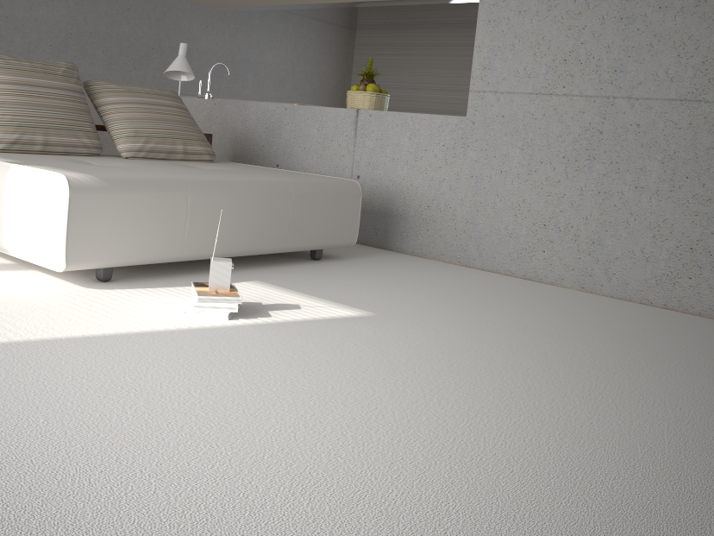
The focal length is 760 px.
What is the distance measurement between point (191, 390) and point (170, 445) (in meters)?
0.41

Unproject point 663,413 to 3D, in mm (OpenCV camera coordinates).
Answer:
(1015, 476, 2612)

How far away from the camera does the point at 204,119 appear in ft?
22.2

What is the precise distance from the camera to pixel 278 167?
6.29m

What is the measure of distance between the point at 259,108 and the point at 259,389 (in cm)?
433

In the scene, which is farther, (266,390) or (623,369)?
(623,369)

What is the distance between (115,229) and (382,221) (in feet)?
8.21

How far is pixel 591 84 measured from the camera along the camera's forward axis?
4607 mm

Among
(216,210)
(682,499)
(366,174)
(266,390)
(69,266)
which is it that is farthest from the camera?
(366,174)

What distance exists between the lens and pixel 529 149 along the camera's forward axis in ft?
16.0

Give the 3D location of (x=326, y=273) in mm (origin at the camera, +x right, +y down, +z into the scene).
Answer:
(-180, 28, 4469)

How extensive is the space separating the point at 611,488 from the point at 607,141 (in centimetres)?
303

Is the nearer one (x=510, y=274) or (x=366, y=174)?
(x=510, y=274)

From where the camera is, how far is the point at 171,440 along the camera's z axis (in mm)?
1969

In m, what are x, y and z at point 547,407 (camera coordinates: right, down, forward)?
(0.61, 0.45, 2.53)

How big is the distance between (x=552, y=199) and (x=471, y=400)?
2.59 m

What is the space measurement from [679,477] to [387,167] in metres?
3.77

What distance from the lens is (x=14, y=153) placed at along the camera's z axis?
437 cm

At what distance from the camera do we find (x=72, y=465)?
5.83 ft

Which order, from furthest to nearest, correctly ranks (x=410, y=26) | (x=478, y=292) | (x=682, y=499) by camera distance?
(x=410, y=26), (x=478, y=292), (x=682, y=499)

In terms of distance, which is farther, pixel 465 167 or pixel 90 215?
pixel 465 167

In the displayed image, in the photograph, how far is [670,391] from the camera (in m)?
2.86

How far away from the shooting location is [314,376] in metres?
2.59
